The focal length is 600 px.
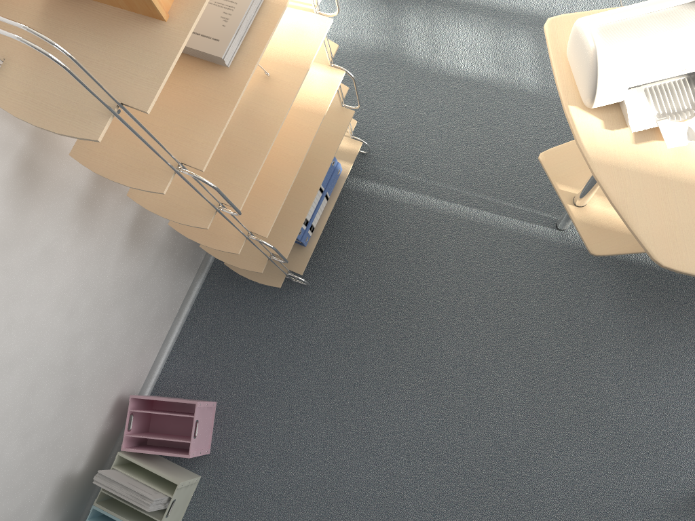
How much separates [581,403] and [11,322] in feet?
5.78

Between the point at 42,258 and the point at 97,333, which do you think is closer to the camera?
the point at 42,258

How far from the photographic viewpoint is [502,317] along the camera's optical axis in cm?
217

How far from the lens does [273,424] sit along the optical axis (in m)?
2.18

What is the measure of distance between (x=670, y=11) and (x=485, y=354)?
1205mm

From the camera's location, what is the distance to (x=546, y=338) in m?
2.13

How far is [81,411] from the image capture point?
1.91 metres

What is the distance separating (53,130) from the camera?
97 cm

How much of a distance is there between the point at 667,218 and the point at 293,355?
1.33 metres

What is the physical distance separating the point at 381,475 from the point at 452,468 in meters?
0.25

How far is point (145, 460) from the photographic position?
6.81 feet

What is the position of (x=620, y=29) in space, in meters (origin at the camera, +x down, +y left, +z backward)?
(-0.55, -0.64, -1.42)

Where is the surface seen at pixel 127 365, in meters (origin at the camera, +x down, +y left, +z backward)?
(0.36, 0.76, -2.08)

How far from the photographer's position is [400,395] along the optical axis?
7.05ft

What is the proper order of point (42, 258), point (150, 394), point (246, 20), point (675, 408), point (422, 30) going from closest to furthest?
point (246, 20), point (42, 258), point (675, 408), point (150, 394), point (422, 30)

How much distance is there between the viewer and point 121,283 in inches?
73.2

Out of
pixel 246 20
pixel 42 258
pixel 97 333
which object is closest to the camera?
pixel 246 20

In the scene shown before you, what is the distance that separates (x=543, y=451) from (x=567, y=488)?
14 centimetres

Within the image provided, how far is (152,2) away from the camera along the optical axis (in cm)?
95

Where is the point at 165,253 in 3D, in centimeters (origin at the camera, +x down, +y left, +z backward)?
(-2, 62, -205)

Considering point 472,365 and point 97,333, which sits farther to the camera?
point 472,365

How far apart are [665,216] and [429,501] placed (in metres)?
1.21

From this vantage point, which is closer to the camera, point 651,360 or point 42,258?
point 42,258
